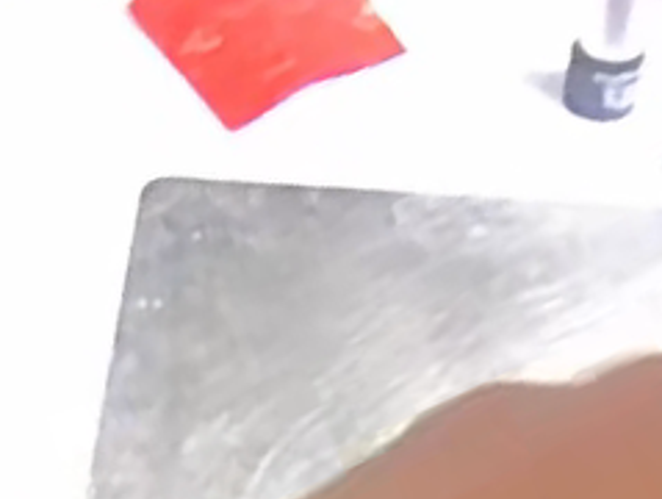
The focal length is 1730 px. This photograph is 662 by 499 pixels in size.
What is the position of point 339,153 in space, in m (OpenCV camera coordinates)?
(0.002, -0.023, 0.423)

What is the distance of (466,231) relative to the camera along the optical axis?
0.41 metres

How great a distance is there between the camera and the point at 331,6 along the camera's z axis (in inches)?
17.75

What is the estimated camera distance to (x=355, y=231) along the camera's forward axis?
1.334 ft

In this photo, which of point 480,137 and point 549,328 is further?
point 480,137

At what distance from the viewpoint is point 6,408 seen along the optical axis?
14.75 inches

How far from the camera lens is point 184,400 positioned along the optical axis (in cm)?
37.4

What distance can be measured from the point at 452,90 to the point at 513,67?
1.8cm

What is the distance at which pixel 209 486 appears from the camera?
36.2cm

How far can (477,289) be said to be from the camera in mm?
395

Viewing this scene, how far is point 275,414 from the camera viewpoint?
0.37 metres

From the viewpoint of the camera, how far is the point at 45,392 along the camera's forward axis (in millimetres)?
377

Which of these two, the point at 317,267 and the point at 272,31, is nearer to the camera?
the point at 317,267

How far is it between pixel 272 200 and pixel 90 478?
0.285 feet

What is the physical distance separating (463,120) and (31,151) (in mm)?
107

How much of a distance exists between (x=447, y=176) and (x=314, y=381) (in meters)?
0.07

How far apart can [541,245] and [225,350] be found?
79 mm

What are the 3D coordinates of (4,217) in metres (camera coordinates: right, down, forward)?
(-0.078, -0.008, 0.409)

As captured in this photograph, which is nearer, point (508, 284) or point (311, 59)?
point (508, 284)

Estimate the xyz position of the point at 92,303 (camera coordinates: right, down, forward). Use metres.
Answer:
(-0.054, 0.012, 0.392)

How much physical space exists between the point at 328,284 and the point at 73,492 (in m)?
0.08
